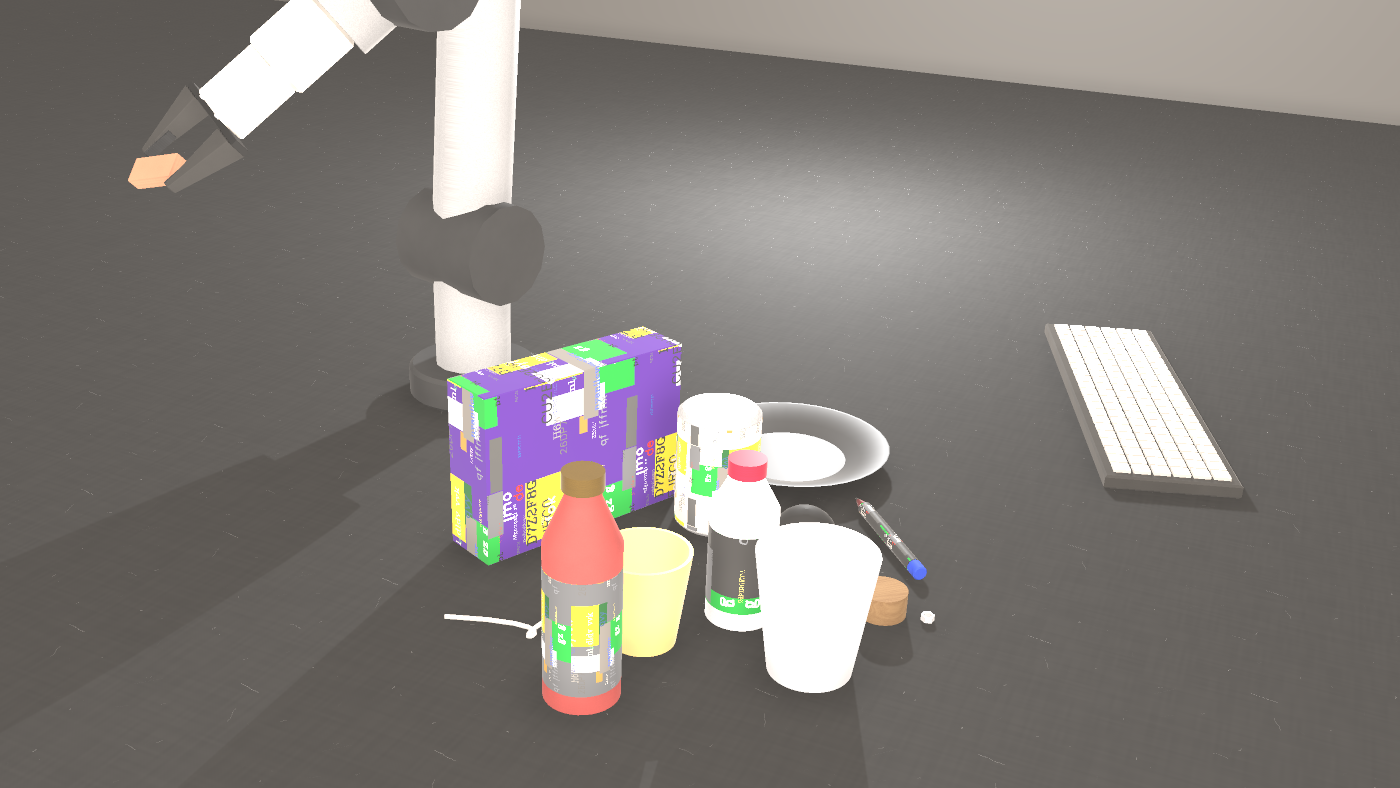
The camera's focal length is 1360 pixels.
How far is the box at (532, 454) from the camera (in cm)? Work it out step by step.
Actual span ≈ 21.2 cm
Edges: (451, 476), (676, 416)
Apparent span = sqrt((676 - 451)^2 + (476 - 416)^2) = 233 px
Distance = focal length * actual span / apparent span = 1360 * 21.2 / 233 = 123.7 cm
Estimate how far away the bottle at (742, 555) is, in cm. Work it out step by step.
Actual span ≈ 14.4 cm
Edges: (738, 630), (748, 450)
Apparent span = sqrt((748 - 738)^2 + (630 - 450)^2) = 180 px
Distance = focal length * actual span / apparent span = 1360 * 14.4 / 180 = 108.8 cm
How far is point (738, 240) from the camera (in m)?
2.03
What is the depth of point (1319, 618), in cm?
110.9
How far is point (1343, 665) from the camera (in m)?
1.05
